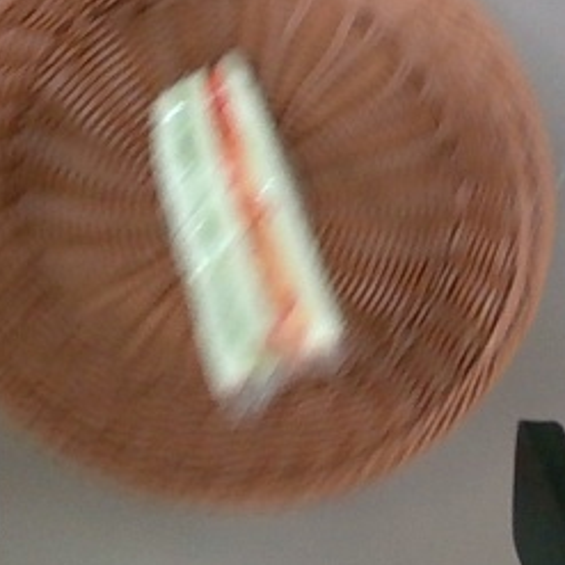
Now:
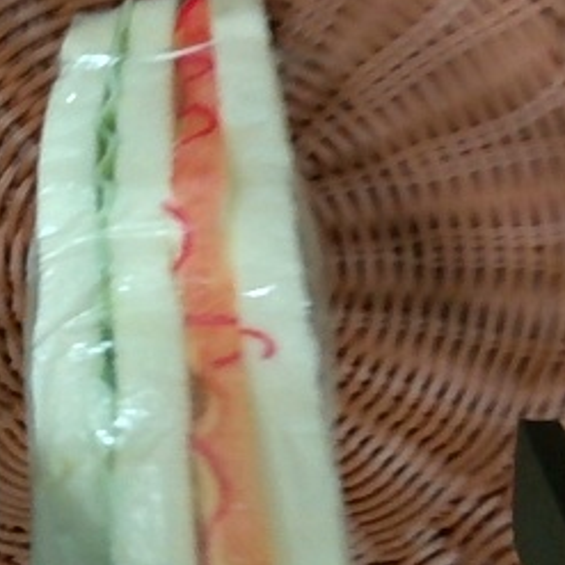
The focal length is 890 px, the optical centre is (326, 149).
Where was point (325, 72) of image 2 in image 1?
[282, 92]
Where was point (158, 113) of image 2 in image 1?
[208, 124]
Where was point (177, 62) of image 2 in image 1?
[213, 101]
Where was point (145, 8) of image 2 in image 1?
[192, 78]
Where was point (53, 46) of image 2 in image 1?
[148, 108]
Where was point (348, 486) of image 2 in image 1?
[347, 308]
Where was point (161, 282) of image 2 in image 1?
[225, 192]
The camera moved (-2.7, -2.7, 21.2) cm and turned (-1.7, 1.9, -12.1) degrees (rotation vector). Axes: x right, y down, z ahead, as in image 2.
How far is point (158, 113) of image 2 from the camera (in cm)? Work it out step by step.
Match in image 1: (208, 124)
Lens distortion: small
Without the rotation = (208, 124) rotated by (1.7, -1.9, 12.1) degrees = (189, 70)
Shift in y = 70 - 113 = -43 px
Pixels from centre = 70 - 149 = -79 px
Depth = (focal length * move down - pixels from centre * move ahead) / shift = (890 * (-2.7) - (-79) * 21.2) / (-43) = (-2403 - (-1674.8)) / (-43) = -728.2 / (-43) = 16.9 cm
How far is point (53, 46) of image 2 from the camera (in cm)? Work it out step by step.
Match in image 1: (148, 108)
Lens distortion: small
Without the rotation = (148, 108) rotated by (1.7, -1.9, 12.1) degrees = (132, 41)
Shift in x = 132 - 53 = 79 px
Pixels from centre = 132 - 326 = -194 px
Depth = (focal length * move right - pixels from centre * move ahead) / shift = (890 * (-2.7) - (-194) * 21.2) / 79 = (-2403 - (-4112.8)) / 79 = 1709.8 / 79 = 21.6 cm
